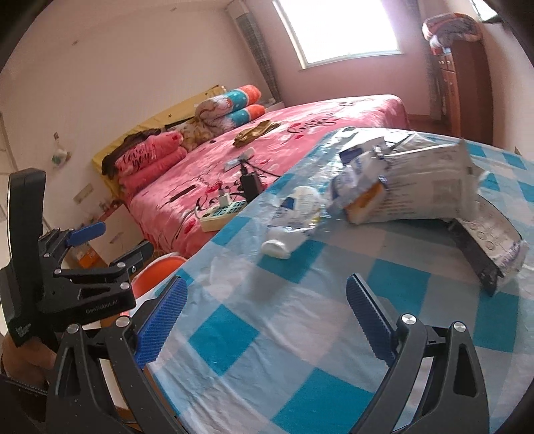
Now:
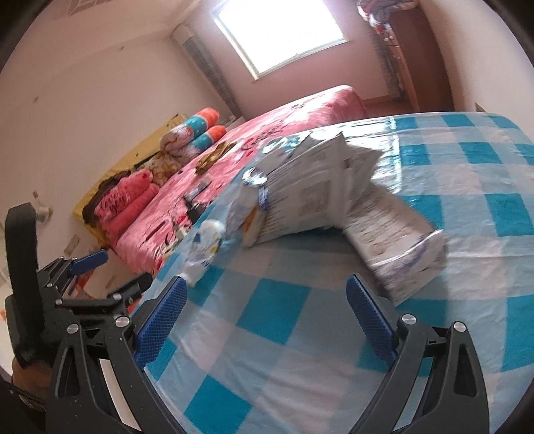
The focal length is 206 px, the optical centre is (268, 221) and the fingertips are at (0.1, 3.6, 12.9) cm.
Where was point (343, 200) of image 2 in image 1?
[470, 199]
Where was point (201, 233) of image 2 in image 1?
[296, 199]
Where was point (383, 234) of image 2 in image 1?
[491, 235]
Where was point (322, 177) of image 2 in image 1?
[453, 175]
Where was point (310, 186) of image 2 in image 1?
[443, 180]
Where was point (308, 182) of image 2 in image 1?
[439, 175]
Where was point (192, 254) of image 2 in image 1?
[279, 221]
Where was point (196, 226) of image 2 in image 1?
[271, 192]
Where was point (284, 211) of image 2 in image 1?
[412, 196]
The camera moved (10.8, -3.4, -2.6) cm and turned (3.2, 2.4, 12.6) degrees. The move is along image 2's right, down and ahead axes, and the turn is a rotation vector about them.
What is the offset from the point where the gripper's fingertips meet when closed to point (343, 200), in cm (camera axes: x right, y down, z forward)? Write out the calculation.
Match in image 1: (470, 199)
Lens distortion: too large to triangulate
Estimated depth ≈ 14.7 cm
Right of the camera ≈ 5.6 cm
Down from the camera ≈ -1.6 cm
Offset = (right, down, depth) - fingertips = (5.6, -1.6, 14.7) - (0.1, 3.6, 12.9) = (5.5, -5.2, 1.8) cm
If I closed now, would that point be between the fingertips? no
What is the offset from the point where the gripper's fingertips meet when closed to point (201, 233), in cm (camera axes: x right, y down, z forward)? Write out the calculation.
Match in image 1: (296, 199)
Lens distortion: small
Corrected for the turn = (296, 199) rotated by (-3.2, -2.4, -12.6) degrees = (283, 206)
Disparity in x = 283 - 201 = 82 px
Pixels from centre = 283 - 268 = 15 px
Depth = (focal length · move right - pixels from centre · move ahead) / disparity = (206 · 10.8 - 15 · (-2.6)) / 82 = (2224.8 - (-39)) / 82 = 2263.8 / 82 = 27.6 cm
Right of the camera ≈ -9.4 cm
Down from the camera ≈ 1.8 cm
Offset = (right, down, depth) - fingertips = (-9.4, 1.8, 27.6) - (0.1, 3.6, 12.9) = (-9.5, -1.8, 14.7) cm
If I closed now, would that point be between the fingertips? no
